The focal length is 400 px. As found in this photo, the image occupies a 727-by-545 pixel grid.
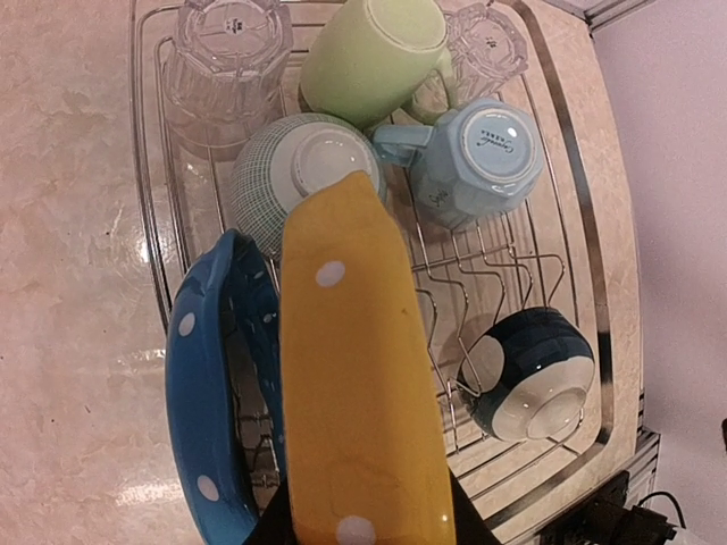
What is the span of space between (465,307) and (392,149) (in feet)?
0.55

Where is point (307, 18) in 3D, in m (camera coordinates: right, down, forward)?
(-0.052, -0.231, 0.311)

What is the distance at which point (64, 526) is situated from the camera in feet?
0.71

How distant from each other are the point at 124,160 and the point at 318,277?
0.25m

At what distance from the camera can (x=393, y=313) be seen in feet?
0.26

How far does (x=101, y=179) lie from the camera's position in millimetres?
247

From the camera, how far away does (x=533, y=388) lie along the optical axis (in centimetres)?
24.6

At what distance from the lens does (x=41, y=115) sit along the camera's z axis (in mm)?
225

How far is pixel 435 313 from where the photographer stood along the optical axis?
13.80 inches

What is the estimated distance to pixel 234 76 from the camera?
0.18 metres

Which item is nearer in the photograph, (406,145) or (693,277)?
(406,145)

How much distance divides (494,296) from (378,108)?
21.9 cm

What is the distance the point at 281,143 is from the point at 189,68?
7.3 cm

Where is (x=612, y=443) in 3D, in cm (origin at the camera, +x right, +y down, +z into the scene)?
(36.1, 24.8, 47.1)

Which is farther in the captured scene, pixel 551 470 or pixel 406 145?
pixel 551 470

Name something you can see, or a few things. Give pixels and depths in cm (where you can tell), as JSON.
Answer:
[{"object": "light blue mug", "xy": [477, 159], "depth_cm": 21.3}, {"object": "dish rack", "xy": [142, 170], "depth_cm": 26.0}, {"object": "blue white-dotted plate", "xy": [199, 386]}, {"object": "dark blue bowl", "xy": [534, 369], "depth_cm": 25.1}, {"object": "pale green mug", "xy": [369, 57], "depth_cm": 20.4}, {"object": "clear glass", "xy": [222, 68]}]

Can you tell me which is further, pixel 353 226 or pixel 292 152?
pixel 292 152

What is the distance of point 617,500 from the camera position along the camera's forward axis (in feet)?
1.54
